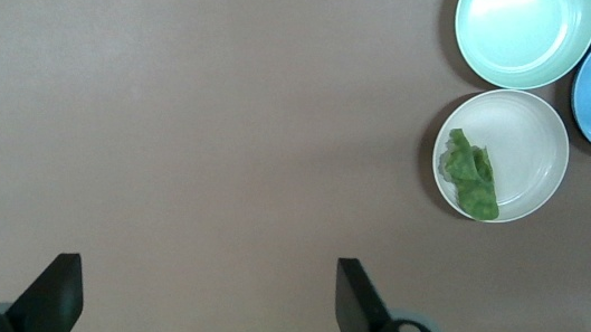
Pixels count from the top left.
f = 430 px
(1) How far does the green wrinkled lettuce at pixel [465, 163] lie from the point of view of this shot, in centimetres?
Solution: 62
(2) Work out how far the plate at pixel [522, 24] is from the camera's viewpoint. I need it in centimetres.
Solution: 61
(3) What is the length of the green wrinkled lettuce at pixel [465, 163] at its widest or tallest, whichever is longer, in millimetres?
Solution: 136
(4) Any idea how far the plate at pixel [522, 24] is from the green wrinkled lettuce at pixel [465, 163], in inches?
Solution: 9
